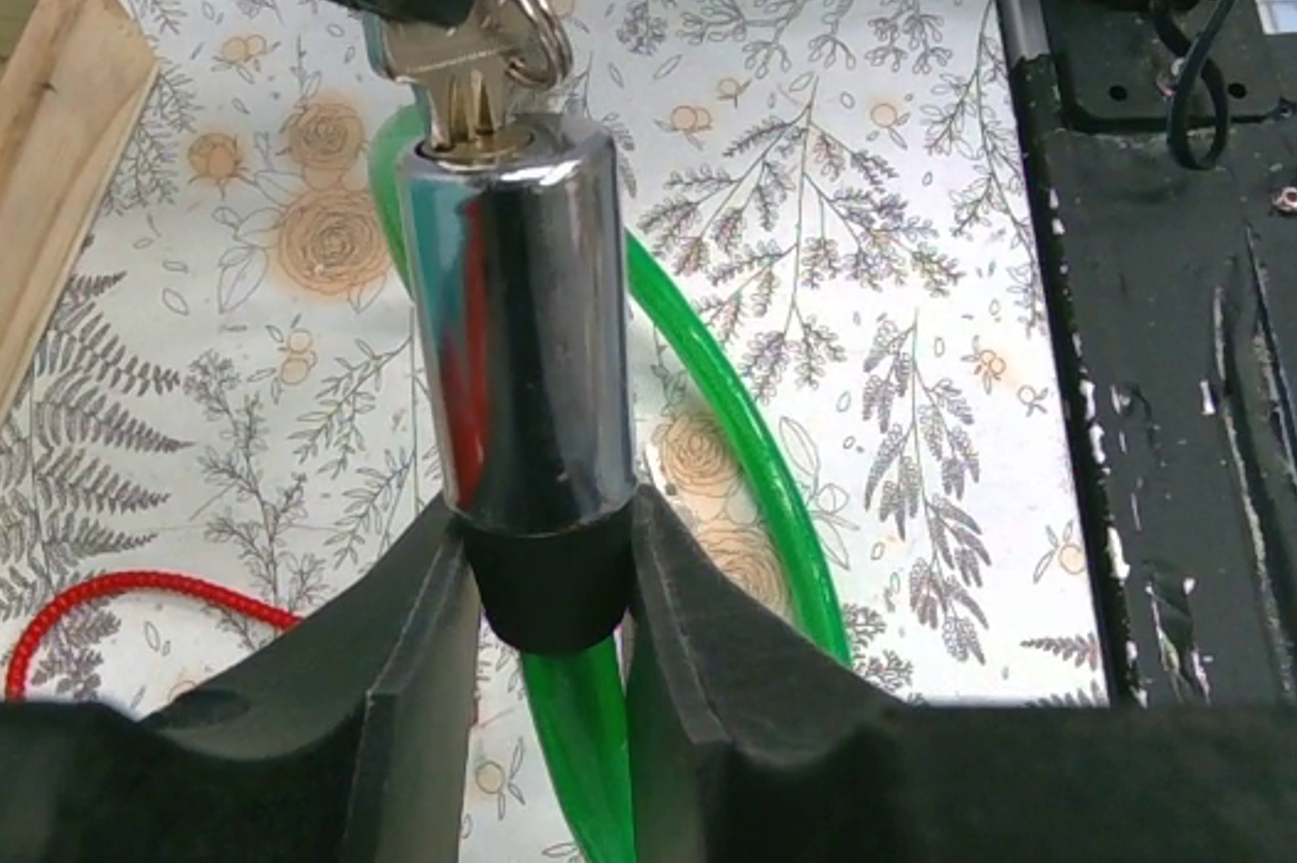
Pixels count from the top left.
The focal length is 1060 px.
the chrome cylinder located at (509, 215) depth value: 4 inches
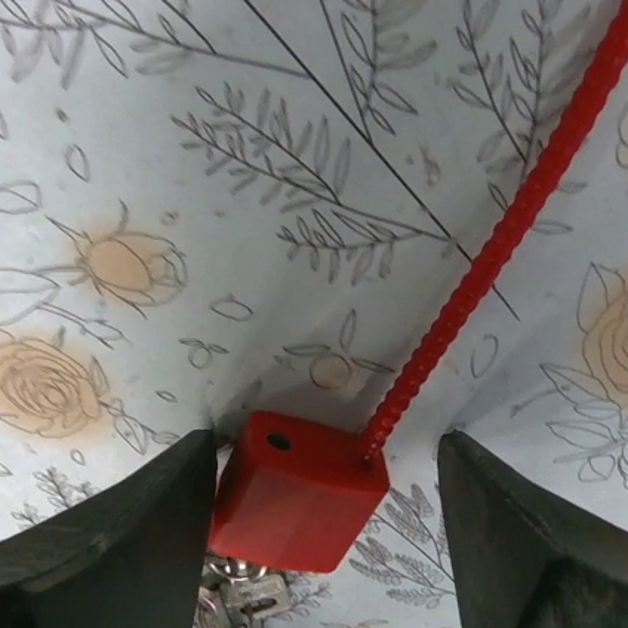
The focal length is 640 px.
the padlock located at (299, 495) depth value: 5 inches
